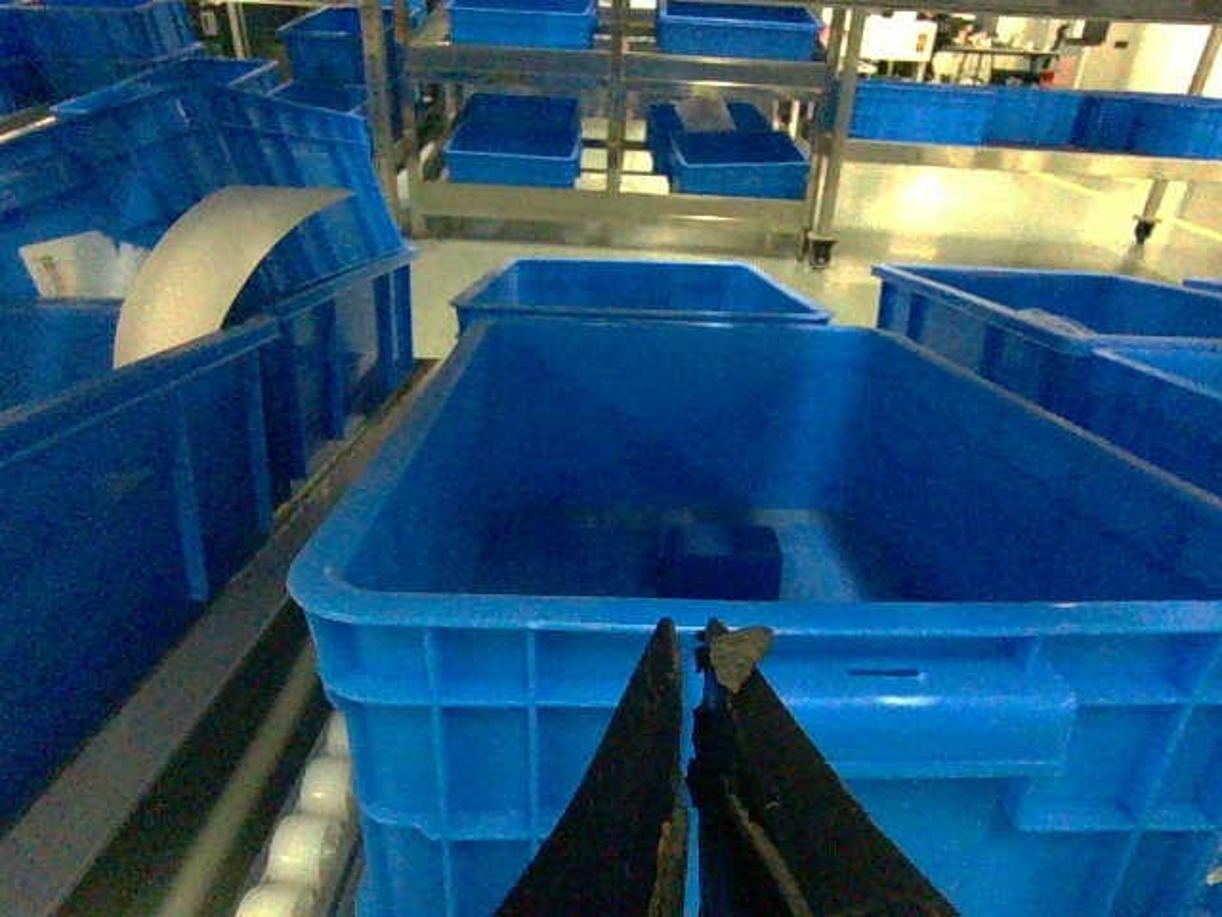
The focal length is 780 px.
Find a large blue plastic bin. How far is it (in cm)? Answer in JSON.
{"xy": [673, 291], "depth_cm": 102.4}
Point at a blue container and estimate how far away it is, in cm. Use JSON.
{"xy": [995, 654], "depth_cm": 20.8}
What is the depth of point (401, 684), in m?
0.20
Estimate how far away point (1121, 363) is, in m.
0.54
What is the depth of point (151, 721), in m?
0.37
